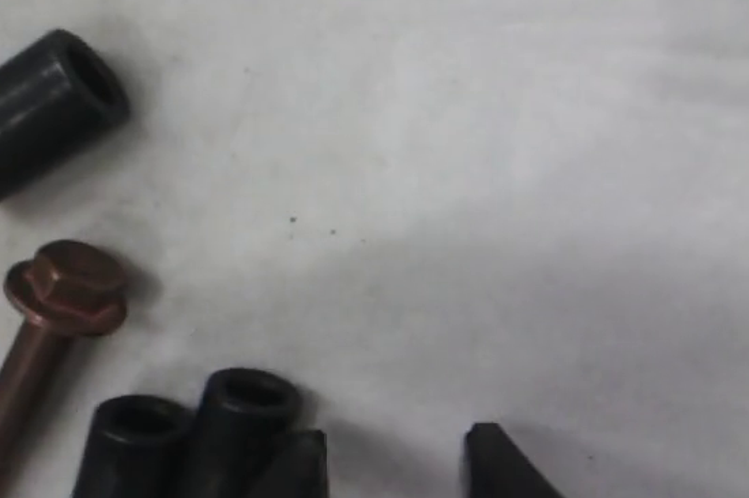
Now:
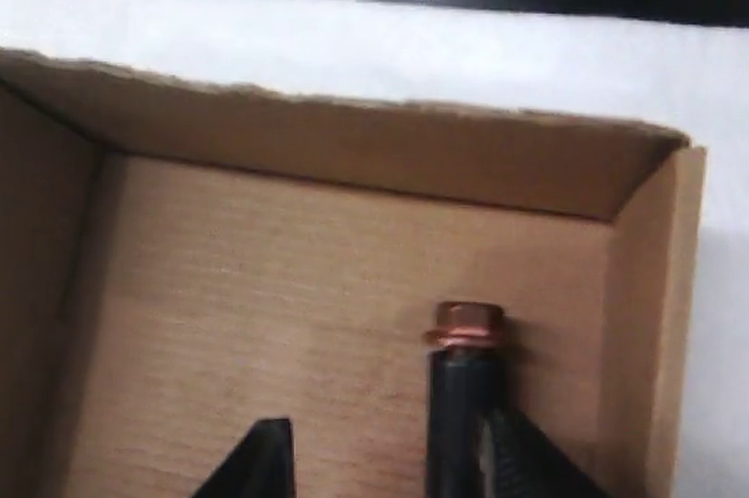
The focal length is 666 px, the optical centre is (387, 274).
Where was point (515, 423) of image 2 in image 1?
on the gripper
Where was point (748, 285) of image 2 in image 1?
out of view
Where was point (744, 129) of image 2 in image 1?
out of view
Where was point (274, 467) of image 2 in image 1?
on the gripper
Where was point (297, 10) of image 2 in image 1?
out of view
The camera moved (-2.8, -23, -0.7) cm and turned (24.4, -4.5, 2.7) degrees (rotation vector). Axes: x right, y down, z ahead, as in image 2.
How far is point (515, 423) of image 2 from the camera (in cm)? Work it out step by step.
Same point in image 1: it moves with the camera, so can't triangulate
Depth ≈ 11.3 cm
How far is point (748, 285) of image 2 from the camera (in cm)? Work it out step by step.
Same point in image 1: out of view, so can't triangulate
Depth ≈ 15.5 cm
